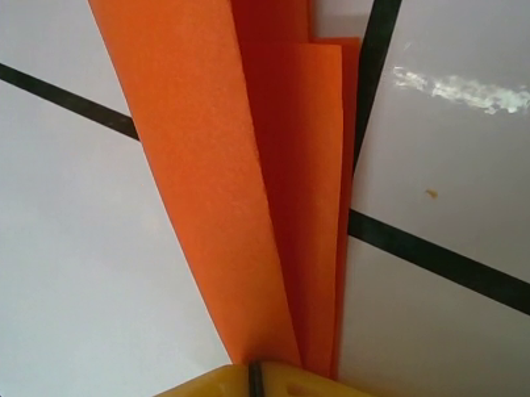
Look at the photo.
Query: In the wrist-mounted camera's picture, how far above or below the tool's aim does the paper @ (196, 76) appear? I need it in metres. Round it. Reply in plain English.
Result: 0.05 m up in the tool frame.
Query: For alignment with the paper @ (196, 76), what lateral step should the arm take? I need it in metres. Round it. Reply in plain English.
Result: Best guess: 0.01 m to the left.
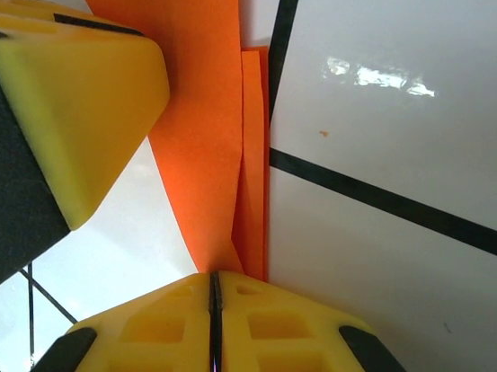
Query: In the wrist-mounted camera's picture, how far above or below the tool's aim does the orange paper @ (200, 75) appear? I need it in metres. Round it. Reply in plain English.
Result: 0.05 m up in the tool frame.
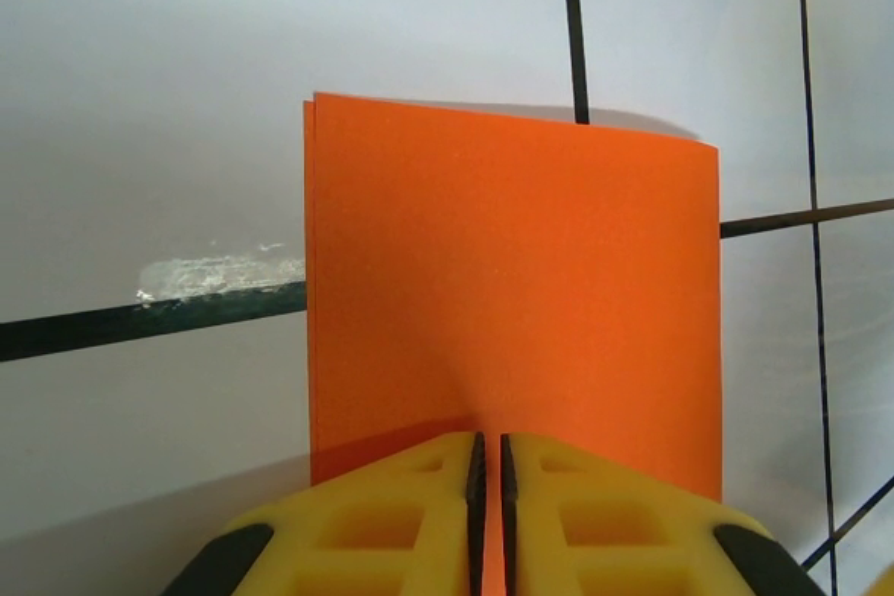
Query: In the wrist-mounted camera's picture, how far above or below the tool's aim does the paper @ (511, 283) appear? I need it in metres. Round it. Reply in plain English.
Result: 0.02 m up in the tool frame.
